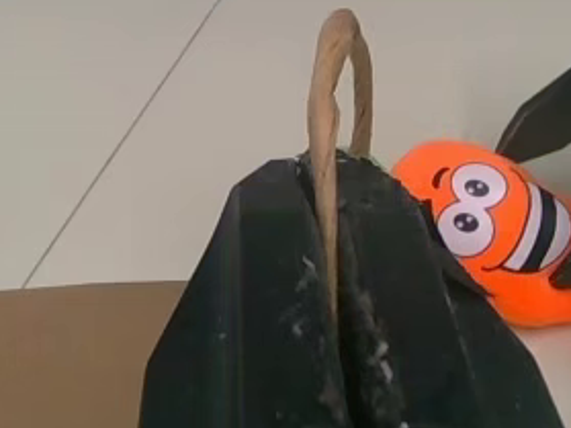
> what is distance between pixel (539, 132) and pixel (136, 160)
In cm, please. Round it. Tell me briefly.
20 cm
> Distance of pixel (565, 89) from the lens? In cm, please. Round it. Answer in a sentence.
Pixel (565, 89) sits about 33 cm away.
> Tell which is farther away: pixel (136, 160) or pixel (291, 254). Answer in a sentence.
Pixel (136, 160) is the farther one.
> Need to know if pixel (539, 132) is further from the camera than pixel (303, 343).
Yes
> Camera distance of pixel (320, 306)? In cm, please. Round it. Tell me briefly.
Somewhere near 7 cm.
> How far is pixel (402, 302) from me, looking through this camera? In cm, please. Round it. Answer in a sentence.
Pixel (402, 302) sits about 7 cm away.
